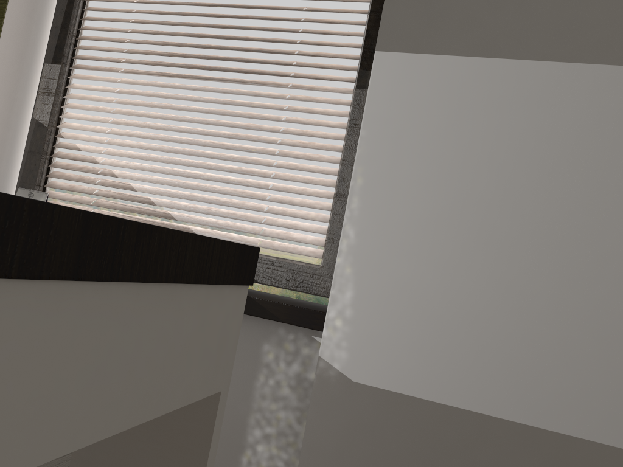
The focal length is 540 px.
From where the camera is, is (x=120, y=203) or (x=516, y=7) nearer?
(x=516, y=7)

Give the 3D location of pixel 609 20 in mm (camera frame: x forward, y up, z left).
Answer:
(1133, 446, -626)

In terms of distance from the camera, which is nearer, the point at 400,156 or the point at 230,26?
the point at 400,156

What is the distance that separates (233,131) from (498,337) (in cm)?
1051

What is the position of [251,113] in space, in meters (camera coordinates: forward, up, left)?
(1.69, 0.38, 0.19)

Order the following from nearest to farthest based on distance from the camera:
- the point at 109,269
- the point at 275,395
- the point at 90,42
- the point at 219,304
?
the point at 109,269 < the point at 219,304 < the point at 275,395 < the point at 90,42

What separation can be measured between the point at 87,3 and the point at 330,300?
1445 millimetres

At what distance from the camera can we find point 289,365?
1360 millimetres

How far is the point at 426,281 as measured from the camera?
1.18 metres

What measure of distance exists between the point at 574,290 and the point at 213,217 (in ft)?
33.7

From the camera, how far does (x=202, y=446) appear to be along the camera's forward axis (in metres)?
0.71

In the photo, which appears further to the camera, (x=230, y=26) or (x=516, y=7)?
(x=230, y=26)

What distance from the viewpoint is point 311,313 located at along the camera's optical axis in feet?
4.27

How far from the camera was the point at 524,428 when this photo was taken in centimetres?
110

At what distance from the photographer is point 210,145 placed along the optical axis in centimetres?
170

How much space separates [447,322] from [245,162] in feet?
2.66

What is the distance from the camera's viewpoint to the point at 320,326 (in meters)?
1.29

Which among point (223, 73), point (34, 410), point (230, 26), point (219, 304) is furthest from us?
point (223, 73)

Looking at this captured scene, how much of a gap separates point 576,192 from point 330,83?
38.8 ft

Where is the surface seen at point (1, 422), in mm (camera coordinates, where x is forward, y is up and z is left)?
(364, -128, 209)

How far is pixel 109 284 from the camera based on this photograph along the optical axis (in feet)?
1.47

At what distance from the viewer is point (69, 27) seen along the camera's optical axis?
185 cm

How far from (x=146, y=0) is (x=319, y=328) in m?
1.29
